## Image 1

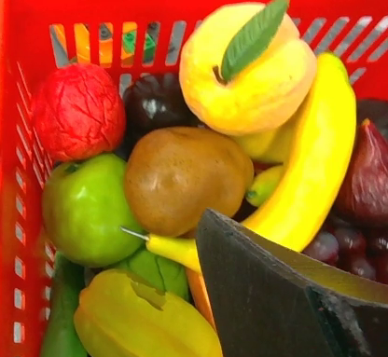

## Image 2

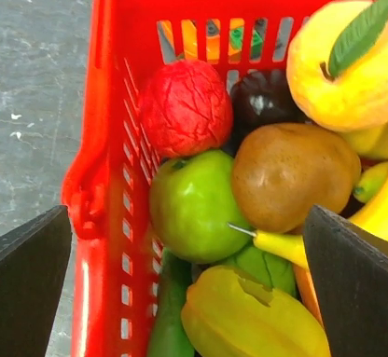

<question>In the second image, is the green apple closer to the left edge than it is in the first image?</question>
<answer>no</answer>
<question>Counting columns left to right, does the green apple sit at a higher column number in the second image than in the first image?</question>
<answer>yes</answer>
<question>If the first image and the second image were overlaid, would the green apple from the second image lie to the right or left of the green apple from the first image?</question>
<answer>right</answer>
